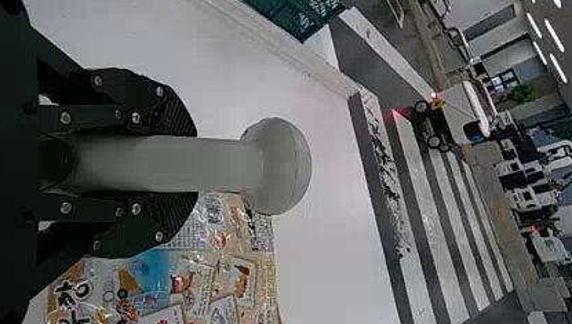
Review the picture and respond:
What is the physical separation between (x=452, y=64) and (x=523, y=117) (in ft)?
22.726

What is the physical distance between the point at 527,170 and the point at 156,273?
10.218 meters

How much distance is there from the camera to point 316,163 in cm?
52.1

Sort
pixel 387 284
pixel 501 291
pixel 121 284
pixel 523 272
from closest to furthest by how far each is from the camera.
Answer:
pixel 121 284 < pixel 387 284 < pixel 501 291 < pixel 523 272

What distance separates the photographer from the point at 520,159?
8.146 m

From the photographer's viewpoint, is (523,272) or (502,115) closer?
(523,272)

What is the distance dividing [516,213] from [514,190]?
0.723 m

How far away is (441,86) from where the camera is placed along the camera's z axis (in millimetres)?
6313

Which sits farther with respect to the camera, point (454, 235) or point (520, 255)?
point (520, 255)

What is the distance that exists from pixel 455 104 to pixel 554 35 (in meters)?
7.731

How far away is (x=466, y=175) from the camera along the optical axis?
5193 millimetres

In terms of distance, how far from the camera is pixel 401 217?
8.495 ft

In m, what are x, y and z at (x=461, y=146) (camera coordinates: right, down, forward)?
(3.401, -0.295, 5.739)

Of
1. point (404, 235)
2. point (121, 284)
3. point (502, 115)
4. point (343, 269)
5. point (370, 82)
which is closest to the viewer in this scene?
point (121, 284)

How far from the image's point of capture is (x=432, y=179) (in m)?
3.595

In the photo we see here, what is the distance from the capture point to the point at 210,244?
10.48 inches

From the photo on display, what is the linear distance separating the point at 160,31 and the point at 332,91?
0.398 m

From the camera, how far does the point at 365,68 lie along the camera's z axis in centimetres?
322.7

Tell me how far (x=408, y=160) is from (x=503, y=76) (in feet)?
40.653

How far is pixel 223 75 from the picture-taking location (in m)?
0.429

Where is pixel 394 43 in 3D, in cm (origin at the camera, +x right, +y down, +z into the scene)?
(170.0, -185.3, 462.5)

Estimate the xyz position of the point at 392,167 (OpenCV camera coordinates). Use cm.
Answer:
(99.8, 5.2, 280.0)

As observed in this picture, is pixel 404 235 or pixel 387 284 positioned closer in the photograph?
pixel 387 284
